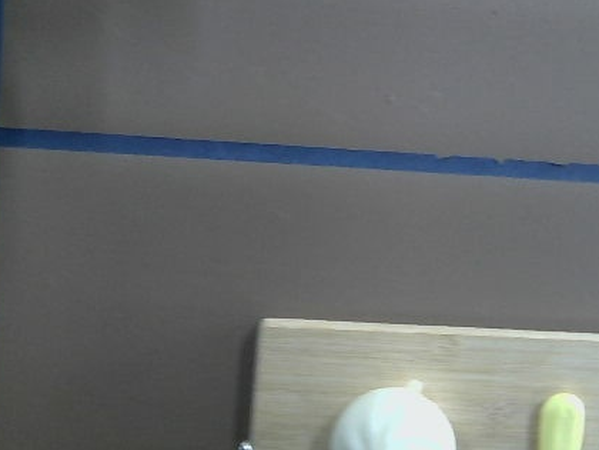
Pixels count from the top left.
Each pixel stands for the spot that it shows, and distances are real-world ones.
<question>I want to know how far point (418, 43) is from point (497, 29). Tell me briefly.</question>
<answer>Roughly 1.5 inches in a straight line.</answer>
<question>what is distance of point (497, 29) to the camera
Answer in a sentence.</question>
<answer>It's 12.3 inches away.</answer>
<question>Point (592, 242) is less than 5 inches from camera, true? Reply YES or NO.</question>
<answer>NO</answer>
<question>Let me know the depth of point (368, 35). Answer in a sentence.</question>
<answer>The depth is 12.4 inches.</answer>
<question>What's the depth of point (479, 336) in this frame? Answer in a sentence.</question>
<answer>I'd say 11.7 inches.</answer>
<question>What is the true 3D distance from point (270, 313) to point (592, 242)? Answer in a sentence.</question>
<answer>I'd say 6.1 inches.</answer>
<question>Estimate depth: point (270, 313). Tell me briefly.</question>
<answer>Close to 11.9 inches.</answer>
